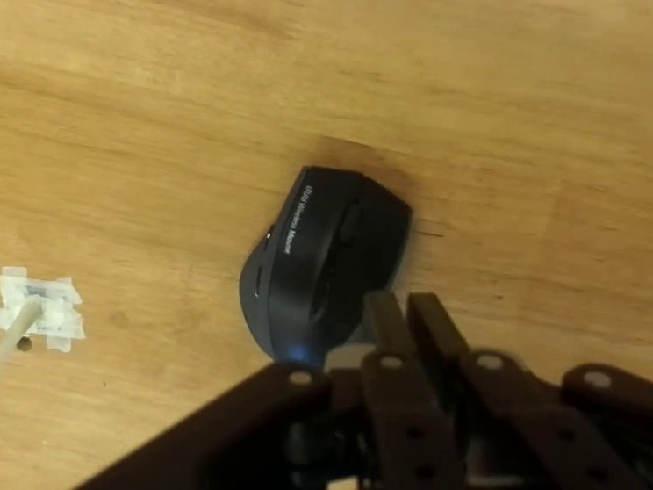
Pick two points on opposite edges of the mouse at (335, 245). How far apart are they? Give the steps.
Actual size ≈ 9.1 cm
Edge pixels: (268, 355), (375, 181)
Apparent size = √((375 - 268)² + (355 - 181)²) = 204 px
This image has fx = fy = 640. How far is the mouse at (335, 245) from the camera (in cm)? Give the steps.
Depth = focal length × actual size / apparent size = 640 × 9.1 / 204 = 28.5 cm
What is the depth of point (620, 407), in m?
0.113
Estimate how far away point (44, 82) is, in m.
0.279
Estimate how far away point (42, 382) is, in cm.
34.3
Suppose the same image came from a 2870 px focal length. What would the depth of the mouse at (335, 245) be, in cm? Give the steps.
Depth = focal length × actual size / apparent size = 2870 × 9.1 / 204 = 128.0 cm
